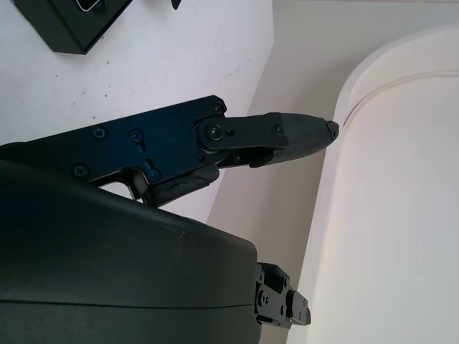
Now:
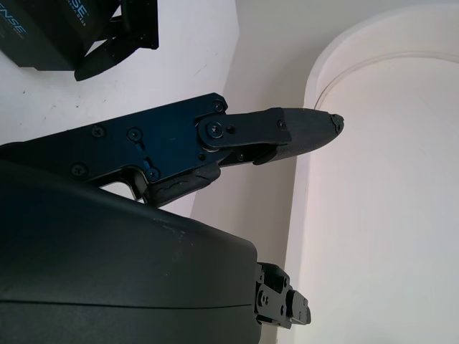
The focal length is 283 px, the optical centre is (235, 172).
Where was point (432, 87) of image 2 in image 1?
out of view
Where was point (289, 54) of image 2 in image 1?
[323, 65]
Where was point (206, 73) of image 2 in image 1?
[237, 77]
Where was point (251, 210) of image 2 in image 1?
[270, 219]
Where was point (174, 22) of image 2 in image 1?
[209, 23]
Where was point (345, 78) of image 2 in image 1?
[380, 93]
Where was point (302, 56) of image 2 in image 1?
[337, 68]
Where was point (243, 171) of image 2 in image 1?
[266, 179]
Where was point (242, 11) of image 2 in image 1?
[280, 20]
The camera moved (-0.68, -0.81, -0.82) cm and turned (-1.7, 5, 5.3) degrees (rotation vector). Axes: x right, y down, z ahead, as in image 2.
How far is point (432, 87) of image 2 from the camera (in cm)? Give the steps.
Match in image 1: out of view, so can't triangulate
Depth ≈ 105.1 cm
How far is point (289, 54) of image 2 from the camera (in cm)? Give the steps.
Match in image 1: (323, 65)
Lens distortion: small
Corrected for the turn = (323, 65) rotated by (1.7, -5, -5.3) degrees = (287, 51)
Shift in y = 51 − 54 = -3 px, too small to triangulate
Depth ≈ 123.1 cm
